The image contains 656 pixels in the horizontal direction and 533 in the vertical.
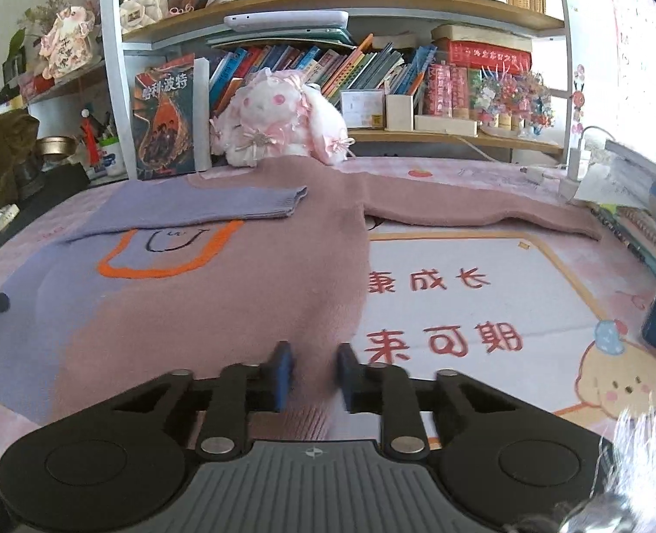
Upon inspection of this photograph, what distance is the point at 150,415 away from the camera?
0.059 metres

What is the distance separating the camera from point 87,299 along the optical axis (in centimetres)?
19.5

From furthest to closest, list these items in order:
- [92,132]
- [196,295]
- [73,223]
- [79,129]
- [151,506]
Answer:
[79,129], [92,132], [73,223], [196,295], [151,506]

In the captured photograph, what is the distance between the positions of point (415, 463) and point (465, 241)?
261 mm

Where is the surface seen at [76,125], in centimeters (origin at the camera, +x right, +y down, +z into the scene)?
(-82.6, -47.9, 75.7)

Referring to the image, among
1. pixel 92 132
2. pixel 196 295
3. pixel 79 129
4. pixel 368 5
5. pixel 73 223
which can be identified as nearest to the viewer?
pixel 196 295

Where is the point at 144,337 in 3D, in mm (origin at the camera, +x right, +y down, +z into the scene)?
(-104, 40, 159)

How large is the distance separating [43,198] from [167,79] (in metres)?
0.386

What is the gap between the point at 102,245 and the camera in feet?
0.998

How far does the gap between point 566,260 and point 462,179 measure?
0.233 m

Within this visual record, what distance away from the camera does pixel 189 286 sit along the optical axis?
0.226m

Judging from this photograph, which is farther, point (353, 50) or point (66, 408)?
point (353, 50)

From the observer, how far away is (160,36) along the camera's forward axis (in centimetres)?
51.1

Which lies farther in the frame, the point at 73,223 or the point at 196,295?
the point at 73,223

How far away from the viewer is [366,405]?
8.8 cm

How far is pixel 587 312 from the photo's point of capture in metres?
0.185

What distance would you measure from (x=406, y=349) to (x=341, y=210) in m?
0.184

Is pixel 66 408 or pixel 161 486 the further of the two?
pixel 66 408

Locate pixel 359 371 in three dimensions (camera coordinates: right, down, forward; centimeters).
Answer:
(1.0, 3.3, 9.7)

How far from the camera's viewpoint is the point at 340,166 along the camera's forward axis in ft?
1.676

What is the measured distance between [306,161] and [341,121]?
0.128 metres

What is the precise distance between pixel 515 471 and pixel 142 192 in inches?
20.58

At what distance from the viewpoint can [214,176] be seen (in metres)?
0.517
